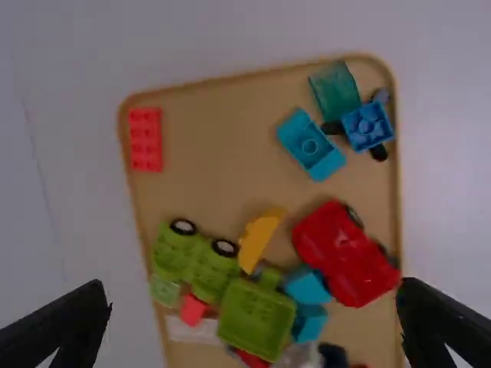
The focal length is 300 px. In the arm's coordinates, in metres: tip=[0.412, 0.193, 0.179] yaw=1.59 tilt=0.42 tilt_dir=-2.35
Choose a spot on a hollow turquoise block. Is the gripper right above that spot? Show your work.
Hollow turquoise block: at (311, 146)
Where the gripper would land: (315, 191)
Error right in the image ~ -0.003 m
Error up in the image ~ 0.042 m
Image right, in the arm's axes = (cos(yaw), sin(yaw)) = (cos(1.59), sin(1.59)) = (-0.019, 1.000)
Image up, in the arm's axes = (-sin(yaw), cos(yaw)) = (-1.000, -0.019)
Move = error right * image right + error up * image up = -0.003 * (-0.019, 1.000) + 0.042 * (-1.000, -0.019) = (-0.042, -0.004) m
Target = tip + move = (0.412, 0.193) + (-0.042, -0.004) = (0.370, 0.189) m
Distance to move = sqrt((-0.042)**2 + (-0.004)**2) = 0.042 m
Lined up (within 0.02 m)? 0.042 >= 0.02, so no
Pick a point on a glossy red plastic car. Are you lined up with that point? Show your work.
Glossy red plastic car: at (347, 257)
Where the gripper would land: (315, 191)
Error right in the image ~ 0.031 m
Error up in the image ~ -0.054 m
Image right, in the arm's axes = (cos(yaw), sin(yaw)) = (cos(1.59), sin(1.59)) = (-0.019, 1.000)
Image up, in the arm's axes = (-sin(yaw), cos(yaw)) = (-1.000, -0.019)
Move = error right * image right + error up * image up = 0.031 * (-0.019, 1.000) + (-0.054) * (-1.000, -0.019) = (0.053, 0.032) m
Target = tip + move = (0.412, 0.193) + (0.053, 0.032) = (0.465, 0.225) m
Distance to move = sqrt(0.053**2 + 0.032**2) = 0.062 m
Lined up (within 0.02 m)? 0.062 >= 0.02, so no
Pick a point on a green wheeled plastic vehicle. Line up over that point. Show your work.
Green wheeled plastic vehicle: at (182, 251)
Where the gripper would land: (315, 191)
Error right in the image ~ -0.130 m
Error up in the image ~ -0.066 m
Image right, in the arm's axes = (cos(yaw), sin(yaw)) = (cos(1.59), sin(1.59)) = (-0.019, 1.000)
Image up, in the arm's axes = (-sin(yaw), cos(yaw)) = (-1.000, -0.019)
Move = error right * image right + error up * image up = -0.130 * (-0.019, 1.000) + (-0.066) * (-1.000, -0.019) = (0.068, -0.129) m
Target = tip + move = (0.412, 0.193) + (0.068, -0.129) = (0.480, 0.064) m
Distance to move = sqrt(0.068**2 + (-0.129)**2) = 0.146 m
Lined up already (within 0.02 m)? 0.146 >= 0.02, so no
